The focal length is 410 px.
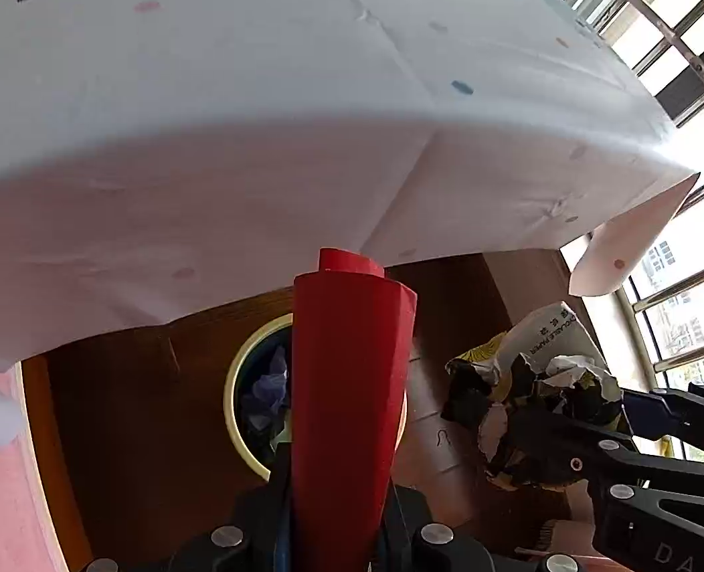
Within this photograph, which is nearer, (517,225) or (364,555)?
(364,555)

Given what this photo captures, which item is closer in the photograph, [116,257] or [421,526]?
[421,526]

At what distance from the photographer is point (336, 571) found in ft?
0.25

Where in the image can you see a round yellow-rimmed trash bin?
[243, 394]

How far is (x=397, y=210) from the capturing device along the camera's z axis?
0.25 meters

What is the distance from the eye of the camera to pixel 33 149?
109 mm

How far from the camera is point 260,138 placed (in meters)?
0.15

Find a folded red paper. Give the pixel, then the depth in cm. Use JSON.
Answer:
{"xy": [346, 434], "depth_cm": 7.9}

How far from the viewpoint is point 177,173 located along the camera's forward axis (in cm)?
15.2

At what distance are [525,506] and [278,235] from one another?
2.852ft

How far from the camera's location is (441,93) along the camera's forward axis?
17.0cm

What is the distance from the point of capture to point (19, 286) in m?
0.16

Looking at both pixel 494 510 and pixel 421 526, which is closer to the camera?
pixel 421 526

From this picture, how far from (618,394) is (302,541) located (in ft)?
0.40

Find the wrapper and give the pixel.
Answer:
(531, 394)

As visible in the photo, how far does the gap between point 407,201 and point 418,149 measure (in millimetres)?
48

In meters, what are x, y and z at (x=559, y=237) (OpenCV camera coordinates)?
(0.213, -0.057, 0.388)

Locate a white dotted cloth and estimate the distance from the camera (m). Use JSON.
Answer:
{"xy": [176, 133], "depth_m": 0.133}

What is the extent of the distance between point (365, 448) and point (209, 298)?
0.731 feet

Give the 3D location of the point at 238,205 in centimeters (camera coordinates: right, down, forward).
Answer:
(-5.3, -3.9, 18.9)

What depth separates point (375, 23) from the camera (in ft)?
0.60
